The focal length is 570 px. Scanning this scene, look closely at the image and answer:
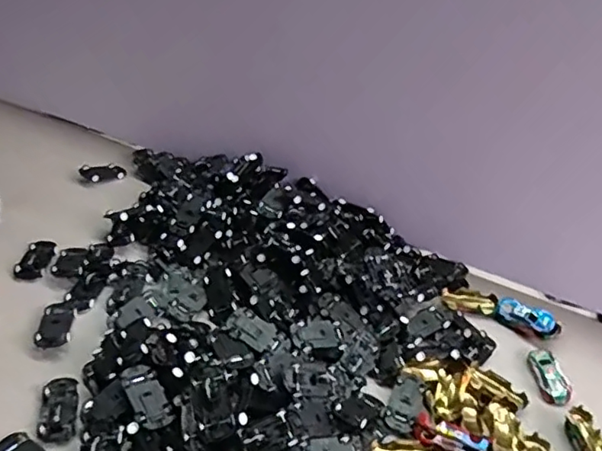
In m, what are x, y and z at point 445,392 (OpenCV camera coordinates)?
(0.143, 0.165, 0.564)

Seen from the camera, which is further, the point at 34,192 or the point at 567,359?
the point at 34,192

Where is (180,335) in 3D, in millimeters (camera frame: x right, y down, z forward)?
(-116, 106, 550)

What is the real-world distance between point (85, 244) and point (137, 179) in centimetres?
15.2

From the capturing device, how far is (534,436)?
0.539m

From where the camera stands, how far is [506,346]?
24.84 inches

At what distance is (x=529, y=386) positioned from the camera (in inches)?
23.45

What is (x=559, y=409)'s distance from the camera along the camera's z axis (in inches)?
22.35

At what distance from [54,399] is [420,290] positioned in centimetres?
40.2

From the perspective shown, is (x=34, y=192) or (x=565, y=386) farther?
(x=34, y=192)

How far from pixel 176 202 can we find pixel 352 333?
0.280 m

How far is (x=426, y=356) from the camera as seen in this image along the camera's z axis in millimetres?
591

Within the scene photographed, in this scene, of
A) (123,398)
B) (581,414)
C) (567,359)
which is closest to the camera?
(123,398)

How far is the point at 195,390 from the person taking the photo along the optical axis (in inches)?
19.37

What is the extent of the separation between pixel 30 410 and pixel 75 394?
3.8 centimetres

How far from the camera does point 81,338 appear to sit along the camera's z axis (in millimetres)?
565

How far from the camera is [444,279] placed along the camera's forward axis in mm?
699

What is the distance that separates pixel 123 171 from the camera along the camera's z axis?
807 mm

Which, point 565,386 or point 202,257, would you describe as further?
point 202,257

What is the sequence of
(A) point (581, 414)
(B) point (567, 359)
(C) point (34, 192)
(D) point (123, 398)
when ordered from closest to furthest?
(D) point (123, 398) → (A) point (581, 414) → (B) point (567, 359) → (C) point (34, 192)

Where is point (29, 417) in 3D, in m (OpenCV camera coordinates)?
(-0.235, 0.167, 0.495)

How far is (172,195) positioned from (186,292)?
5.69 inches

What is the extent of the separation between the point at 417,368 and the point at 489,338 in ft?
0.332
